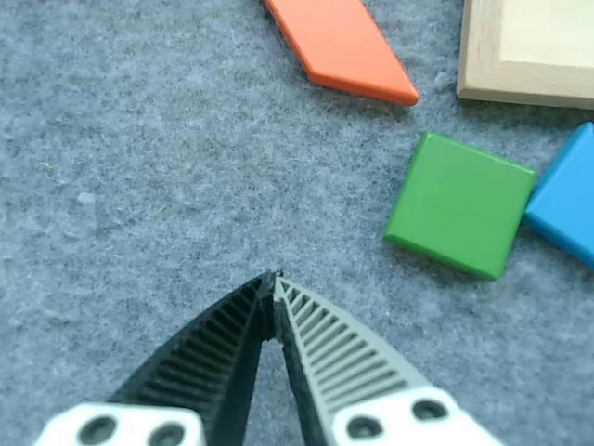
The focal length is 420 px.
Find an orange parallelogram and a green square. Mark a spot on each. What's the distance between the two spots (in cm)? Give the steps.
Orange parallelogram: at (338, 42), depth ≈ 13.1 cm
Green square: at (459, 204), depth ≈ 12.4 cm
Gap in the image plane ≈ 6.2 cm
Depth gap = 13.1 − 12.4 = 0.7 cm
Total distance = √(gap in the image plane² + depth gap²) = √(6.2² + 0.7²) = 6.2 cm
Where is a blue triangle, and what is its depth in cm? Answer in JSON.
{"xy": [566, 209], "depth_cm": 12.3}
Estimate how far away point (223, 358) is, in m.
0.094
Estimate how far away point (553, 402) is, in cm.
12.6
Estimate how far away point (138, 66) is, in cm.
14.6
